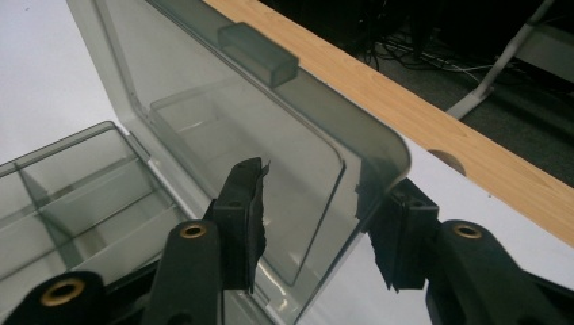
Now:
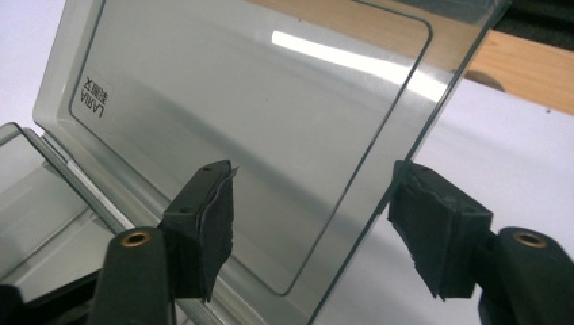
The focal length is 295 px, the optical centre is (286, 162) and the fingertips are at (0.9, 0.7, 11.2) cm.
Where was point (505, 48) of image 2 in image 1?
[472, 140]
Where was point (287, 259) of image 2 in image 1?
[294, 251]
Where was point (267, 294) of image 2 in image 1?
[281, 284]
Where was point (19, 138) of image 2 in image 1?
[111, 132]
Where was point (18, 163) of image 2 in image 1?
[105, 151]
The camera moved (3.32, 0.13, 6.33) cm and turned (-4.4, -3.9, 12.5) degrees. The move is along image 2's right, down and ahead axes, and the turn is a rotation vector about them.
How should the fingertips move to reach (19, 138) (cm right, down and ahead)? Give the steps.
In image 1: (111, 132)
Lens distortion: small
With the camera's turn undone = (111, 132) rotated by (4.4, 3.9, -12.5) degrees = (131, 146)
Parallax in x = 131 - 19 = 112 px
Pixels from centre = 131 - 286 = -155 px
Depth = (focal length × move right - pixels from centre × move ahead) / parallax = (295 × 3.32 - (-155) × 6.33) / 112 = (979.4 - (-981.15)) / 112 = 1960.55 / 112 = 17.5 cm
Right of the camera ≈ -16.0 cm
Down from the camera ≈ -1.4 cm
From the fingertips = (right, down, depth) - fingertips = (-16.0, -1.4, 17.5) - (0.9, 0.7, 11.2) = (-16.9, -2.1, 6.3) cm
Between the fingers? no
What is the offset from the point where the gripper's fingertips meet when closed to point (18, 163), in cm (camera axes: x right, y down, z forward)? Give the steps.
In image 1: (105, 151)
Lens distortion: small
With the camera's turn undone = (105, 151) rotated by (4.4, 3.9, -12.5) degrees = (131, 165)
Parallax in x = 131 - 18 = 113 px
Pixels from centre = 131 - 286 = -155 px
Depth = (focal length × move right - pixels from centre × move ahead) / parallax = (295 × 3.32 - (-155) × 6.33) / 113 = (979.4 - (-981.15)) / 113 = 1960.55 / 113 = 17.3 cm
Right of the camera ≈ -15.9 cm
Down from the camera ≈ 0.1 cm
From the fingertips = (right, down, depth) - fingertips = (-15.9, 0.1, 17.3) - (0.9, 0.7, 11.2) = (-16.8, -0.6, 6.1) cm
Between the fingers? no
